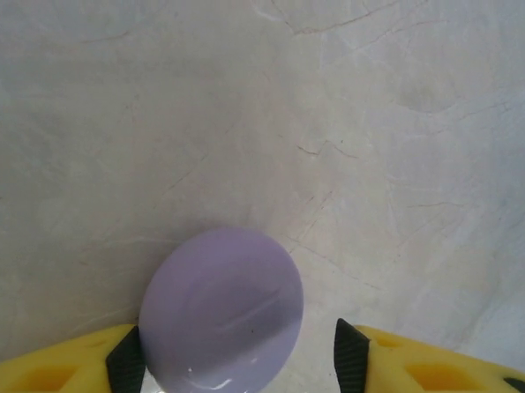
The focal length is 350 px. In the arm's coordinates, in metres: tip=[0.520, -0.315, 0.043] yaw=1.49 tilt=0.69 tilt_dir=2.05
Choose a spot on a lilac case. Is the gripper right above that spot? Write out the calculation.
Lilac case: at (221, 317)
Where the gripper would land: (240, 343)
Error right in the image ≈ -0.008 m
Error up in the image ≈ 0.011 m
Image right, in the arm's axes = (cos(yaw), sin(yaw)) = (cos(1.49), sin(1.49)) = (0.081, 0.997)
Image up, in the arm's axes = (-sin(yaw), cos(yaw)) = (-0.997, 0.081)
Move = error right · image right + error up · image up = -0.008 · (0.081, 0.997) + 0.011 · (-0.997, 0.081) = (-0.012, -0.007) m
Goal = tip + move = (0.520, -0.315) + (-0.012, -0.007) = (0.508, -0.322) m
Distance to move = √((-0.012)² + (-0.007)²) = 0.014 m
Lined up (within 0.02 m)? 0.014 < 0.02, so yes
